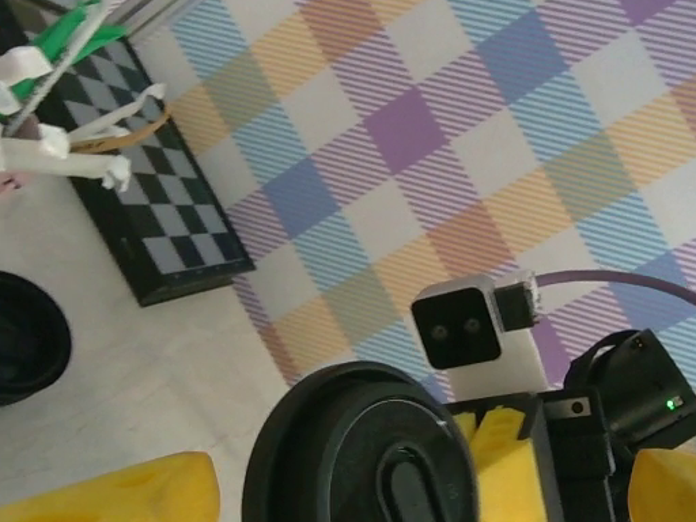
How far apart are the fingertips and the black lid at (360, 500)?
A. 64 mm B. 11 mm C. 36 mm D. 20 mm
A.

